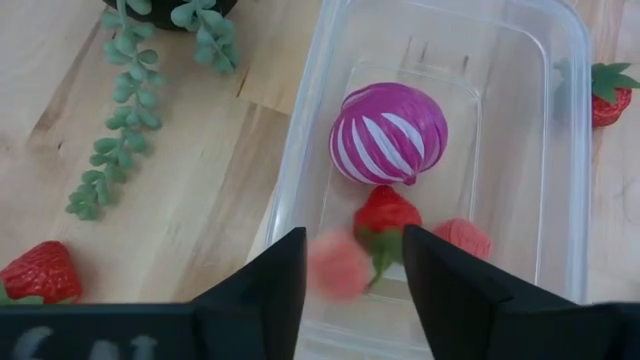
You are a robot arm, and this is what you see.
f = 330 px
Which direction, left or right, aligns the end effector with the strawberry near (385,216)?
right
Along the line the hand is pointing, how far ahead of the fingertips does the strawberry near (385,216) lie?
0.036 meters
